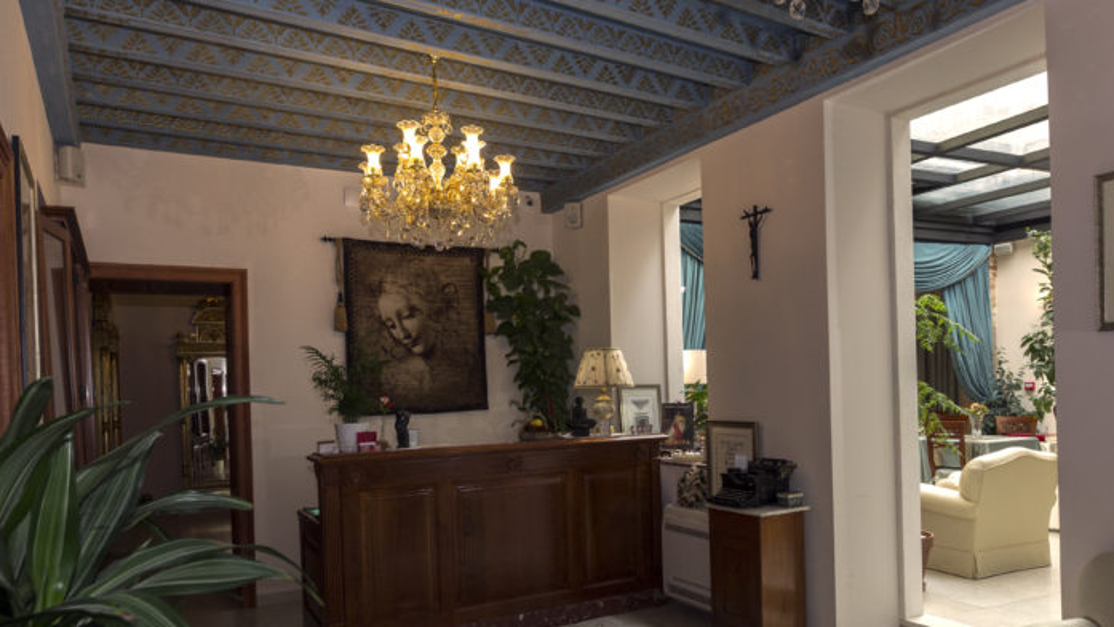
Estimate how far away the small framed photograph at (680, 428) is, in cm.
555.7
